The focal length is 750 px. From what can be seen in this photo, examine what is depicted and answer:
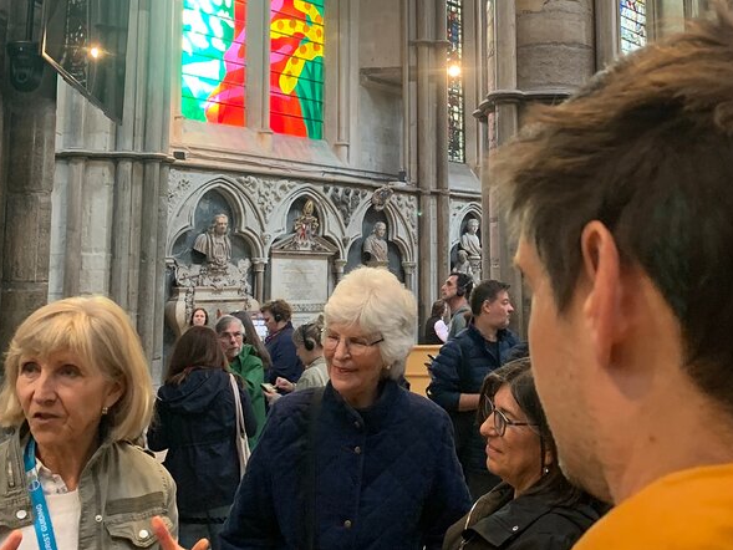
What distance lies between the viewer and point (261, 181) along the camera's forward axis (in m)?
11.7

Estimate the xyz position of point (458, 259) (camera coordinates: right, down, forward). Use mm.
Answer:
(1744, -294, 14284)

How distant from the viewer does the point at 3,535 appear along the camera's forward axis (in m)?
1.42

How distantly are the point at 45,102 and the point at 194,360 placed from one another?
178cm

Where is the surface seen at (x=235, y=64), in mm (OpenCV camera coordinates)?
(-2152, -3473, 12378)

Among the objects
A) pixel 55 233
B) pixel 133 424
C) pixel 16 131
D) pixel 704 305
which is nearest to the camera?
pixel 704 305

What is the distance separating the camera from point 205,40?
471 inches

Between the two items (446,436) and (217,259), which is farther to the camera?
(217,259)

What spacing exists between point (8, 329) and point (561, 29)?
12.2ft

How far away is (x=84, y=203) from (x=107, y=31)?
17.3 feet

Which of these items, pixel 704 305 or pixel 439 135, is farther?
pixel 439 135

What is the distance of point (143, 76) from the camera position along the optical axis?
31.6 feet

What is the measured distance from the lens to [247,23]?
40.7ft

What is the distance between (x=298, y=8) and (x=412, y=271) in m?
5.09

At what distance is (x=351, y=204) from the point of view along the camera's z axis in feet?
42.1

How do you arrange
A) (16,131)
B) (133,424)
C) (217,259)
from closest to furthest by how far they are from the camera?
(133,424)
(16,131)
(217,259)

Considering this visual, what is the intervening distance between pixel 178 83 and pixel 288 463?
1057 cm

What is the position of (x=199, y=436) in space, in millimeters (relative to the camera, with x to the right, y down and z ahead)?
(-717, 693, 3231)

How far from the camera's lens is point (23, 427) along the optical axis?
1.58 m

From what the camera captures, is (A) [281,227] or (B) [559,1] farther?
(A) [281,227]

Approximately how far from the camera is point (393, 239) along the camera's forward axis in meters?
13.4

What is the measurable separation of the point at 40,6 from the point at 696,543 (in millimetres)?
4098

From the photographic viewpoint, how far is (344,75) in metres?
13.5
